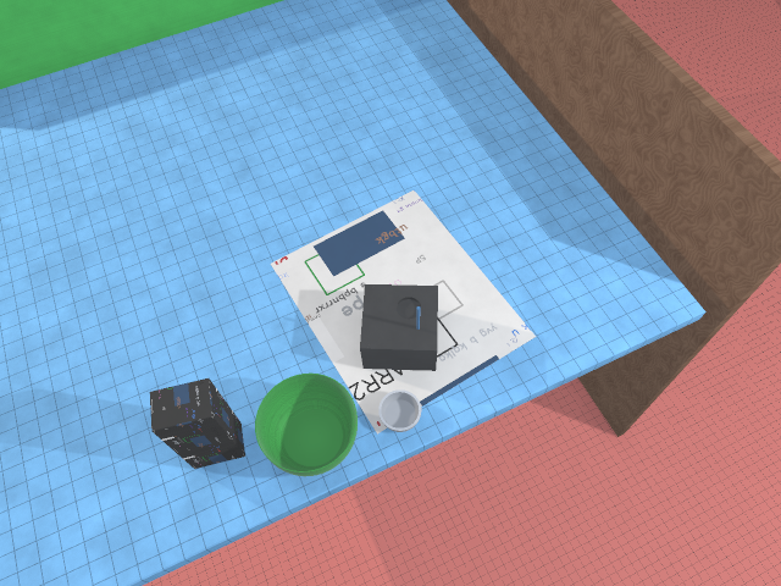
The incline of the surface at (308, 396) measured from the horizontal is 60 deg.
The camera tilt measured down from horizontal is 60 deg.
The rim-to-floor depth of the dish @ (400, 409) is 1.9 cm.
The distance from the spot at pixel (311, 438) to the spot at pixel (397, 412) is 13.0 cm.
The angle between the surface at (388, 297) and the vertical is 90 deg.
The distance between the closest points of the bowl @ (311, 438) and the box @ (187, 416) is 3.1 cm.
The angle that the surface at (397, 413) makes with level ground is 0 deg.
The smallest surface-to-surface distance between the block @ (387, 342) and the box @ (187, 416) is 19.7 cm.
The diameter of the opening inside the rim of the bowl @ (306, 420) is 13.6 cm.
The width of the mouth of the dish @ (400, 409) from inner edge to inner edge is 5.4 cm.
